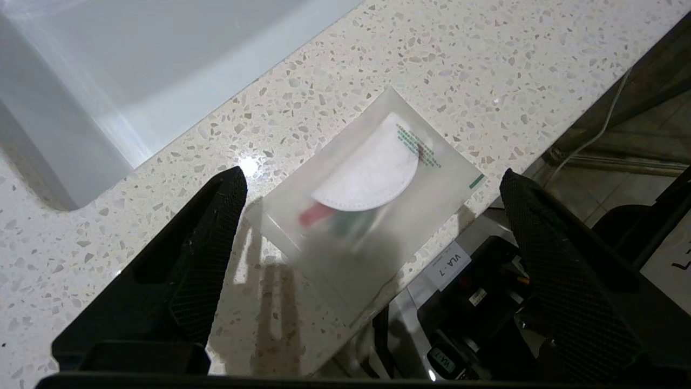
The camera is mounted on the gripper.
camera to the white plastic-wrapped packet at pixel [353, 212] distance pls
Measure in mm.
171 mm
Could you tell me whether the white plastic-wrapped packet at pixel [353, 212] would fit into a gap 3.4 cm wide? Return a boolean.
False
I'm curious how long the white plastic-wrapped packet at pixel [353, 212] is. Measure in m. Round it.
0.10 m
